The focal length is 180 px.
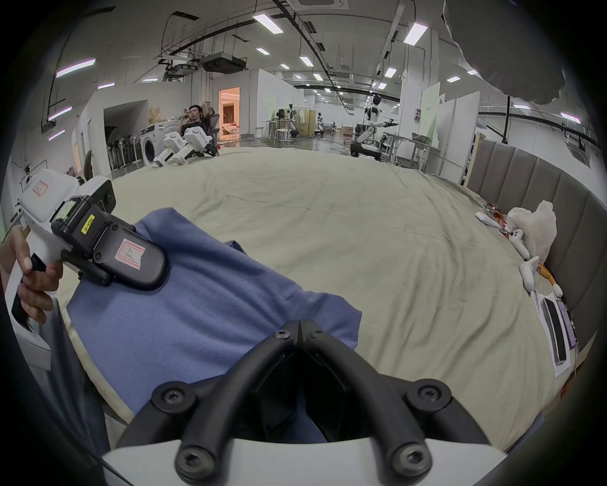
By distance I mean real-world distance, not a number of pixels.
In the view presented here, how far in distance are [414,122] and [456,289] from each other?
5855 mm

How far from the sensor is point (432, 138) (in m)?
2.49

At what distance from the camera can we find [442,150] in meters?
2.40

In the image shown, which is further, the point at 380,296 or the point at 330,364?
the point at 380,296

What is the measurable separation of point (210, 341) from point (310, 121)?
7.09 meters

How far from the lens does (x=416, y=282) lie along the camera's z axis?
189mm

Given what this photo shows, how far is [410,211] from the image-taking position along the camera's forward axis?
0.36 m

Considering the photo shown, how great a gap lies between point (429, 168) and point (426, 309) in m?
4.23

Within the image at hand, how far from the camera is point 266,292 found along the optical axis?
0.14 metres

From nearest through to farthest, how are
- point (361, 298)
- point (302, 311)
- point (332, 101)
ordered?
point (302, 311) < point (361, 298) < point (332, 101)

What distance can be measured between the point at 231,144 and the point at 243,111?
5.802 feet

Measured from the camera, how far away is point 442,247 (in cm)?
25.4

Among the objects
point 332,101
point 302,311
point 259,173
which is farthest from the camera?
point 332,101

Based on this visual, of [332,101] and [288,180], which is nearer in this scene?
[288,180]

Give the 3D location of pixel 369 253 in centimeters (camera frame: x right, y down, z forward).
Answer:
(8.6, 1.3, 22.7)

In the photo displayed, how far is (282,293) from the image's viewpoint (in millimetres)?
143

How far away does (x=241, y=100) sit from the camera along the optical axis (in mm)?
5018

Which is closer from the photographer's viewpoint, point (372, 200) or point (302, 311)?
point (302, 311)

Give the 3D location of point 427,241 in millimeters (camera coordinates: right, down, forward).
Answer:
(214, -3, 265)

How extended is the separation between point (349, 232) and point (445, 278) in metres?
0.16

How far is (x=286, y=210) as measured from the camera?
0.30 m

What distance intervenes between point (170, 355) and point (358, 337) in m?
0.15

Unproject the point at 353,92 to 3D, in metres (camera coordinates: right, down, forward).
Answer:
(1.752, -5.376, 4.752)
